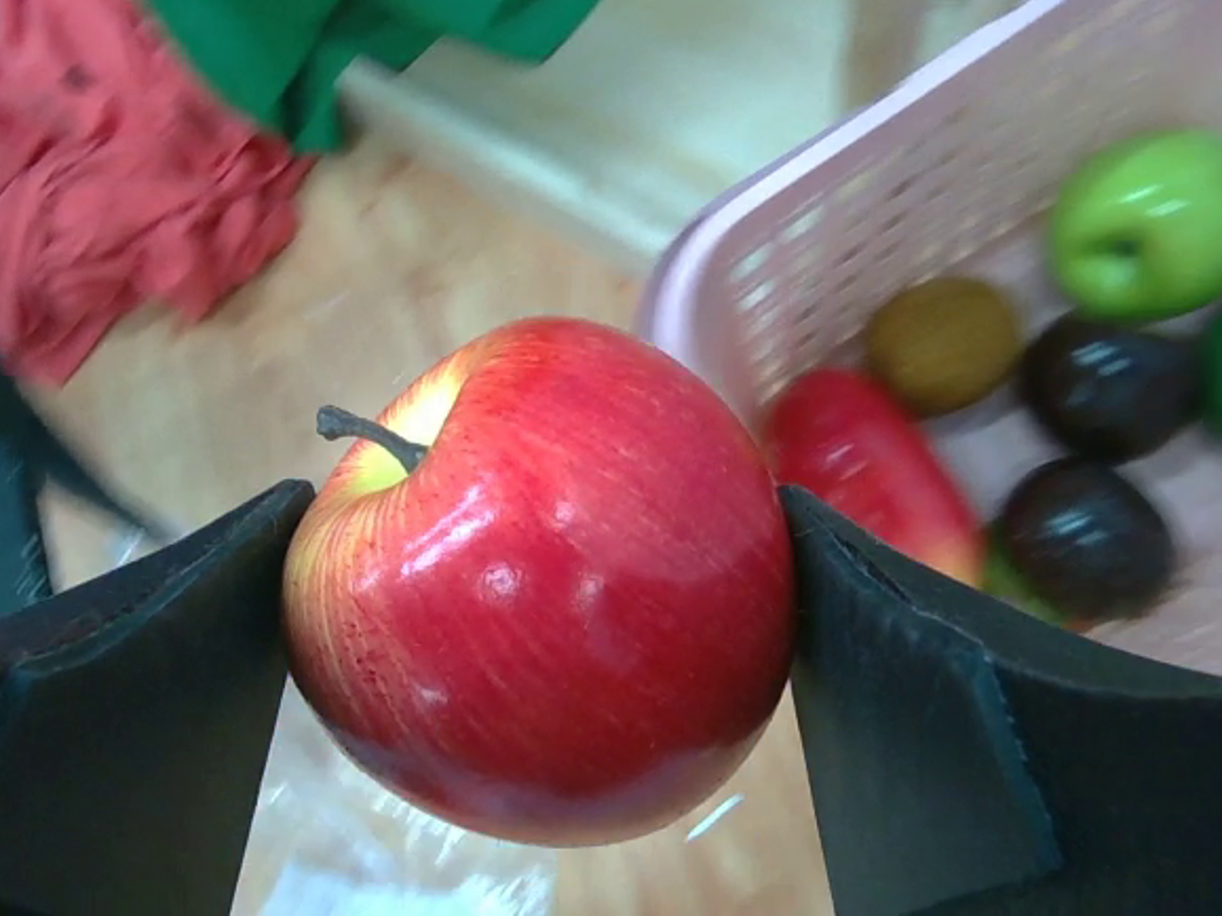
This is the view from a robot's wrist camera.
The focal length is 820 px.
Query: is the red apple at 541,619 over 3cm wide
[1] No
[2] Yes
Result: [2]
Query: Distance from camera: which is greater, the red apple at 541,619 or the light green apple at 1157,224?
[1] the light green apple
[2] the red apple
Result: [1]
